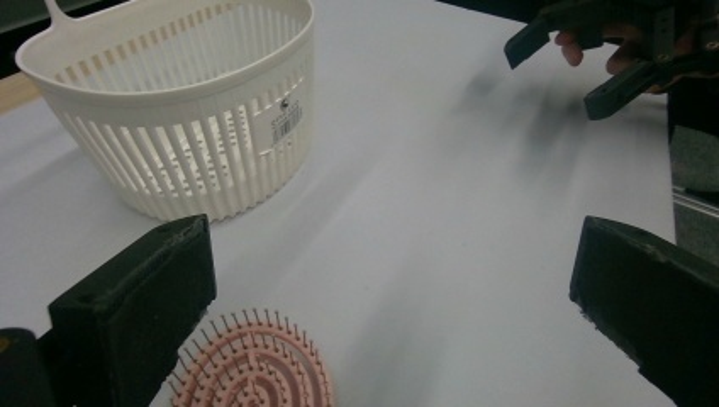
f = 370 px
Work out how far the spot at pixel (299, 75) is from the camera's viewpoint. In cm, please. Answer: roughly 21.8 cm
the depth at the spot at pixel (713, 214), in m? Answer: roughly 1.234 m
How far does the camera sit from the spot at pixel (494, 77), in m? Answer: roughly 0.395 m
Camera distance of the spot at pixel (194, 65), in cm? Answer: roughly 27.6 cm
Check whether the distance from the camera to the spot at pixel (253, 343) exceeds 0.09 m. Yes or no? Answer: yes
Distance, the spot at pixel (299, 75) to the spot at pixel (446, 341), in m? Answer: roughly 0.174 m
